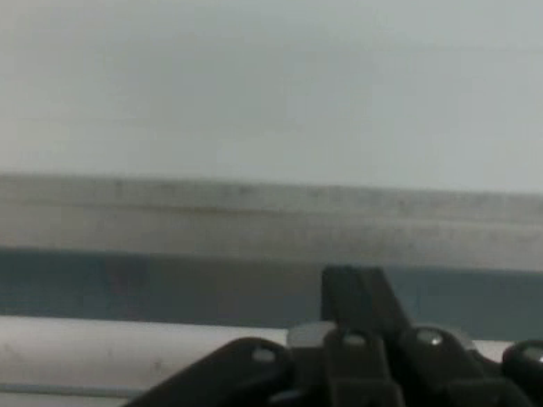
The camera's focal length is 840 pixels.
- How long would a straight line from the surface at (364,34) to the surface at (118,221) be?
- 0.103 m.
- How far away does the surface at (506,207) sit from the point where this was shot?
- 0.259 m.
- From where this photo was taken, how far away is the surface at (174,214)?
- 0.267 m.
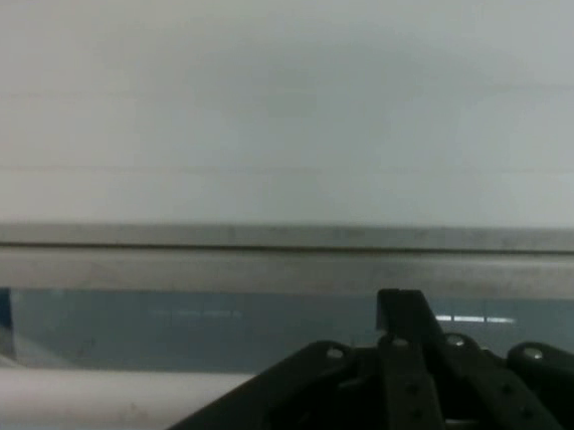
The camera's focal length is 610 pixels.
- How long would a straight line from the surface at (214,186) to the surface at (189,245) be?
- 0.022 m.
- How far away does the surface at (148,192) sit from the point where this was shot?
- 0.201 m.
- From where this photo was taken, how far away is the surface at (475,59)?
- 0.212 m.
